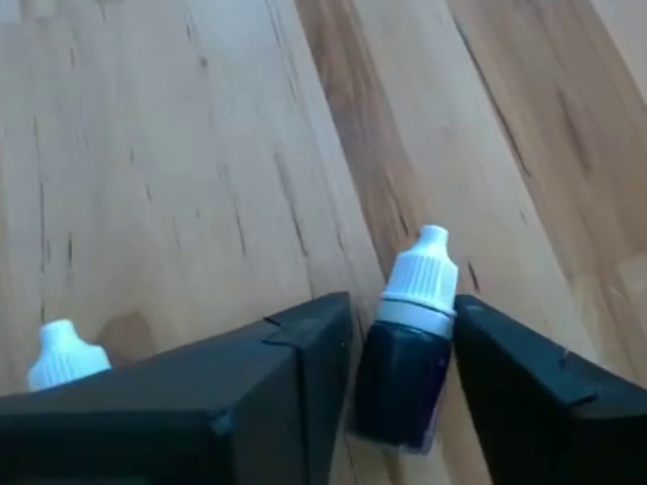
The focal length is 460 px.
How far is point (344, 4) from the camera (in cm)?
11.0
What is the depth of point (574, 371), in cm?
6.7
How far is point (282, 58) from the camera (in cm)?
10.6
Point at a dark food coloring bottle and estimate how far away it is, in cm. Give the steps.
Pixel: (407, 338)
Endpoints: (387, 444), (432, 225)
Size in pixels = √((432 − 387)² + (444 − 225)²) = 224 px
Real size ≈ 4.0 cm
Depth = focal length × real size ÷ size in pixels = 460 × 4.0 ÷ 224 = 8.2 cm
